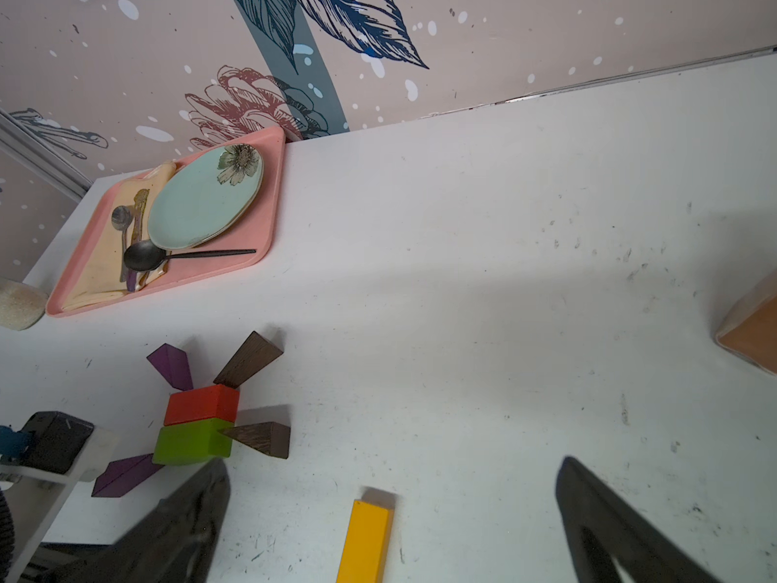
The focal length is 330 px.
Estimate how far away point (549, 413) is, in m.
0.257
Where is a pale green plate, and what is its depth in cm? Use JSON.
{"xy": [198, 205], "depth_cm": 51.1}
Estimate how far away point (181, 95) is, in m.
0.533
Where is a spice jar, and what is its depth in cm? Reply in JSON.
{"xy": [3, 301], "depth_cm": 47.1}
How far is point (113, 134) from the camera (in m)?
0.610
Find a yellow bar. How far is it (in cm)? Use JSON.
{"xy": [371, 518], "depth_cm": 24.4}
